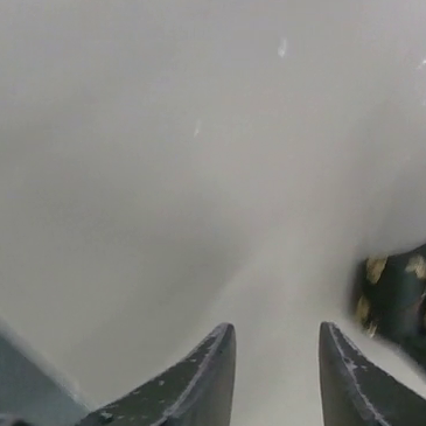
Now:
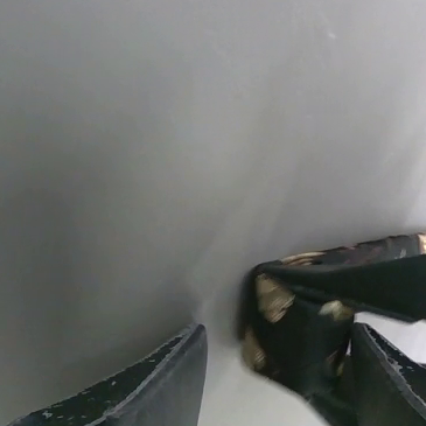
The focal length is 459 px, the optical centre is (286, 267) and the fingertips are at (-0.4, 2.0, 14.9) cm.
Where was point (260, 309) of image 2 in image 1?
[367, 276]
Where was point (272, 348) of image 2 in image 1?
[373, 305]
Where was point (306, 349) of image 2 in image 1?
[394, 300]
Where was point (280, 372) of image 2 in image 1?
[380, 321]
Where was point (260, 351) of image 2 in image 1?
[367, 307]
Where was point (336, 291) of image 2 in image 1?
[420, 252]
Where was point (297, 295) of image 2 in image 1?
[388, 260]
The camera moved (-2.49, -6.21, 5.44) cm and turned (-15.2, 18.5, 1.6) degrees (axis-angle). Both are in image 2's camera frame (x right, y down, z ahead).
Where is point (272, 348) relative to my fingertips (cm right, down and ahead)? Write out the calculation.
Match in image 1: (373, 305)
Lens distortion: small
With the camera's turn undone = (373, 305) rotated by (15.2, -18.5, -1.6) degrees = (222, 181)
Parallax in y = 181 - 348 = -167 px
Pixels from centre = 181 - 267 = -86 px
Depth = (focal length * move down - pixels from centre * move ahead) / parallax = (459 * (-6.21) - (-86) * 5.44) / (-167) = (-2850.39 - (-467.84)) / (-167) = -2382.55 / (-167) = 14.3 cm
Right of the camera = (x - centre x) * depth / focal length = (272 - 286) * 14.3 / 459 = -0.4 cm
Down from the camera = (y - centre y) * depth / focal length = (348 - 267) * 14.3 / 459 = 2.5 cm
Offset = (right, down, depth) - fingertips = (-0.4, 2.5, 14.3) - (-0.4, 2.0, 14.9) = (0.0, 0.5, -0.6) cm
Would closing now pinch that exact spot? yes
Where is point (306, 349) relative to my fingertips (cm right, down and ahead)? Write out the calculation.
Match in image 1: (394, 300)
Lens distortion: small
With the camera's turn undone = (394, 300) rotated by (15.2, -18.5, -1.6) degrees = (243, 176)
Parallax in y = 176 - 349 = -173 px
Pixels from centre = 176 - 267 = -91 px
Depth = (focal length * move down - pixels from centre * move ahead) / parallax = (459 * (-6.21) - (-91) * 5.44) / (-173) = (-2850.39 - (-495.04)) / (-173) = -2355.35 / (-173) = 13.6 cm
Right of the camera = (x - centre x) * depth / focal length = (306 - 286) * 13.6 / 459 = 0.6 cm
Down from the camera = (y - centre y) * depth / focal length = (349 - 267) * 13.6 / 459 = 2.4 cm
Offset = (right, down, depth) - fingertips = (0.6, 2.4, 13.6) - (-0.4, 2.0, 14.9) = (1.0, 0.4, -1.3) cm
Would closing now pinch that exact spot? yes
